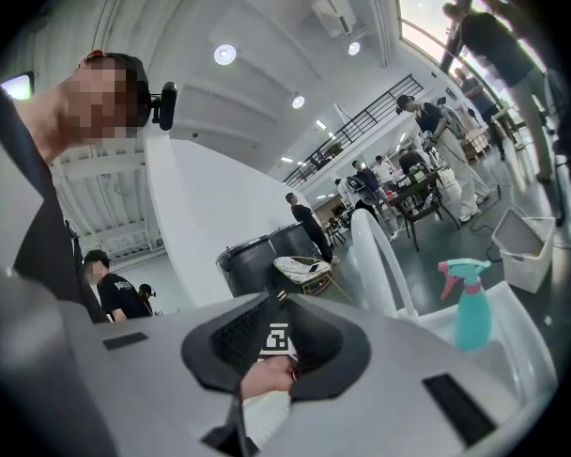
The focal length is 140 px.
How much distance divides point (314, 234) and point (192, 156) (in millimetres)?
2674

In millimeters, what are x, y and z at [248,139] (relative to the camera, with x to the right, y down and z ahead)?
(-1695, -4127, 5845)

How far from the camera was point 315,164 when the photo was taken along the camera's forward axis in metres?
5.907

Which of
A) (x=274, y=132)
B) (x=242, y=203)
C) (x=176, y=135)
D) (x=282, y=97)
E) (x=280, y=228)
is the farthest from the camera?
(x=274, y=132)

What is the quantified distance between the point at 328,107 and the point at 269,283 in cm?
731.2

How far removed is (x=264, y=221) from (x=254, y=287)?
1.602 m

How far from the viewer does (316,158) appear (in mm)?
6030

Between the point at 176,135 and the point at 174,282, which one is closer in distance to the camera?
the point at 174,282

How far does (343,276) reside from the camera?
6.284ft

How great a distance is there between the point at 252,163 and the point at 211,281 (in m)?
7.482

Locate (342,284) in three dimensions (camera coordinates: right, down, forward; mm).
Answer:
(737, 722, 1713)

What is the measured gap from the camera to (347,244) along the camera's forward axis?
130.96 inches

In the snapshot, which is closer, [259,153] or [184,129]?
[184,129]

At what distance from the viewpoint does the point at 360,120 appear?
4.334 m

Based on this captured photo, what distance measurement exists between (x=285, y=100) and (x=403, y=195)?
611.3cm

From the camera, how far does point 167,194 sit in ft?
2.769

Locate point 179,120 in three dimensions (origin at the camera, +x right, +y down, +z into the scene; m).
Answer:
(-3.495, -3.610, 3.360)

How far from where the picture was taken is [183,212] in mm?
888

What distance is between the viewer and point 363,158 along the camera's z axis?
534.4 centimetres

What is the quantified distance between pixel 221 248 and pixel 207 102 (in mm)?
4992

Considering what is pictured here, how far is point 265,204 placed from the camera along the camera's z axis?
294.5cm

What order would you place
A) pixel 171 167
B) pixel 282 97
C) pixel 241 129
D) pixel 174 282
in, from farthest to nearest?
pixel 241 129
pixel 282 97
pixel 174 282
pixel 171 167

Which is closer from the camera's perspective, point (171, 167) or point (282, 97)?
point (171, 167)
